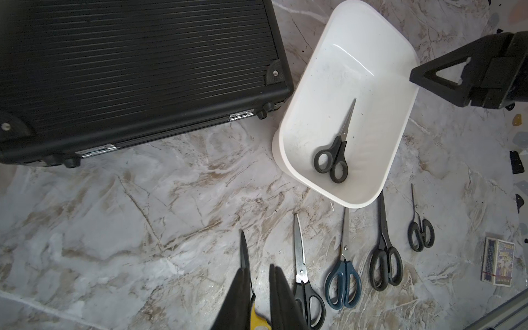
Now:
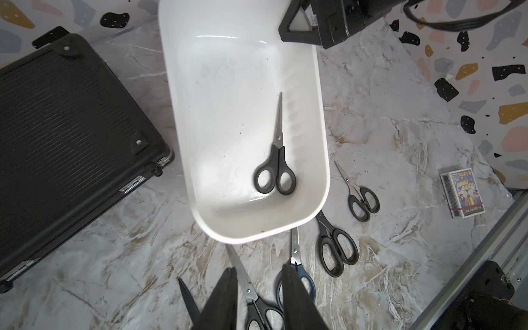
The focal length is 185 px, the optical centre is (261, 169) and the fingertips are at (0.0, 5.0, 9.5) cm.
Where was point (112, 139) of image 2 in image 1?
[250, 55]
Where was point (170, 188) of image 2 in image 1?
[262, 137]
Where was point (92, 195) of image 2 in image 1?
[211, 106]
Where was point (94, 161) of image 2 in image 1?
[225, 70]
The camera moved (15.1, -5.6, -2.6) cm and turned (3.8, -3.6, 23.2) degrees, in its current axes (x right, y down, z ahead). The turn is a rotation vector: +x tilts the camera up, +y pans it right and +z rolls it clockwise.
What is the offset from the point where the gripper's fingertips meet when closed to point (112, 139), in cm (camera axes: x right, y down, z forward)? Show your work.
In image 1: (250, 55)
Lens distortion: small
Corrected for the turn = (250, 55) rotated by (-3.8, 3.6, -23.2) degrees = (222, 82)
Disparity in x = 222 − 112 = 110 px
Pixels from centre = 222 − 261 = -39 px
Depth = (focal length × move right − pixels from centre × move ahead) ÷ disparity = (185 × 15.1 − (-39) × (-2.6)) ÷ 110 = (2793.5 − 101.4) ÷ 110 = 2692.1 ÷ 110 = 24.5 cm
Right of the camera ≈ -19.8 cm
Down from the camera ≈ -3.8 cm
From the fingertips = (right, down, depth) − fingertips = (-19.8, -3.8, 24.5) − (0.0, 5.0, 9.5) = (-19.8, -8.8, 15.0) cm
Between the fingers? no
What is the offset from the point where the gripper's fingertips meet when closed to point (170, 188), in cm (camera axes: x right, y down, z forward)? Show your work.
In image 1: (262, 137)
Lens distortion: small
Corrected for the turn = (262, 137) rotated by (-3.8, 3.6, -23.2) degrees = (263, 149)
Disparity in x = 263 − 170 = 93 px
Pixels from centre = 263 − 261 = 2 px
Depth = (focal length × move right − pixels from centre × move ahead) ÷ disparity = (185 × 15.1 − 2 × (-2.6)) ÷ 93 = (2793.5 − (-5.2)) ÷ 93 = 2798.7 ÷ 93 = 30.1 cm
Right of the camera ≈ -14.7 cm
Down from the camera ≈ 2.9 cm
From the fingertips = (right, down, depth) − fingertips = (-14.7, 2.9, 30.1) − (0.0, 5.0, 9.5) = (-14.7, -2.1, 20.6) cm
Between the fingers? no
